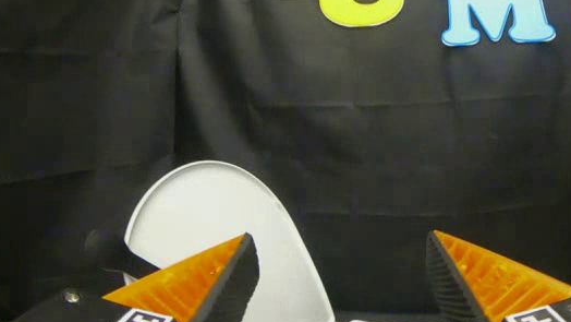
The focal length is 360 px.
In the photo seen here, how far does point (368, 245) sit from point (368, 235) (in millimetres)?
43

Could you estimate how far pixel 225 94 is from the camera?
119.0 cm

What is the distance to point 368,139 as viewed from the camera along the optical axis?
1.072 meters

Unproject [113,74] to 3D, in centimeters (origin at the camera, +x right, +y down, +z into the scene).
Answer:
(-54.1, -26.8, 98.9)

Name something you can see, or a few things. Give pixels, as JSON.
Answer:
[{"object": "white toilet lid", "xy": [227, 227]}]

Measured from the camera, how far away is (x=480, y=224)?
1.017 meters

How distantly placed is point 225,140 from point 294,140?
24.1cm

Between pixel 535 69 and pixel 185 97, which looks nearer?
pixel 535 69

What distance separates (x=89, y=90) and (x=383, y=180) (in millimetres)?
941

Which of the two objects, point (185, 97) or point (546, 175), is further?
point (185, 97)

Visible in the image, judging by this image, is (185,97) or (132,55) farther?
(185,97)

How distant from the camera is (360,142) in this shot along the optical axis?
42.64 inches

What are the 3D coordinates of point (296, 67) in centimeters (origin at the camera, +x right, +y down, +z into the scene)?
(3.2, -33.8, 109.4)

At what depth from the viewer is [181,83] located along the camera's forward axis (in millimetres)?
1192

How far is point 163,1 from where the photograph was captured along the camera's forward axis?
1087 millimetres

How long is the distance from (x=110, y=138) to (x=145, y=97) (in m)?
0.197

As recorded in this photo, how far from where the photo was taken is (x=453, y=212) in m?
1.035

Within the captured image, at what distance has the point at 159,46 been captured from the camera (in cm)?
111.4
